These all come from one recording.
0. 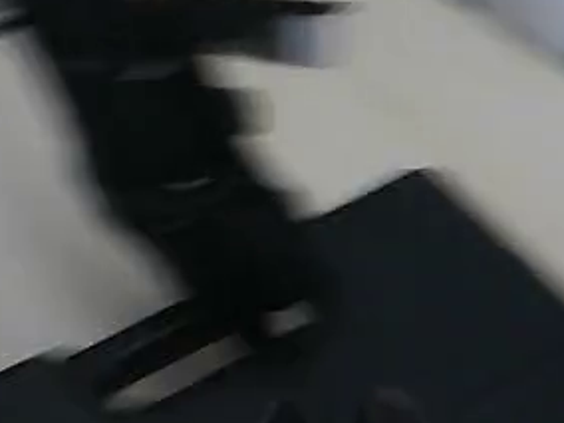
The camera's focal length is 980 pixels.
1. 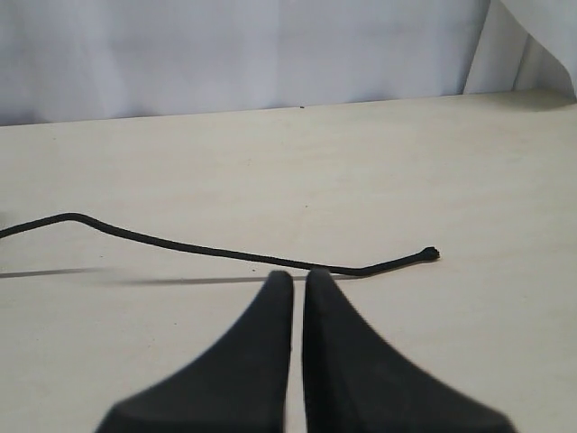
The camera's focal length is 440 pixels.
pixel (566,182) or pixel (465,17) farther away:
pixel (465,17)
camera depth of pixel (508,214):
18.6in
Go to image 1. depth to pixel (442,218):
18.3in
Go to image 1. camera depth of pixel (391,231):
17.7in
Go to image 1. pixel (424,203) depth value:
19.3in
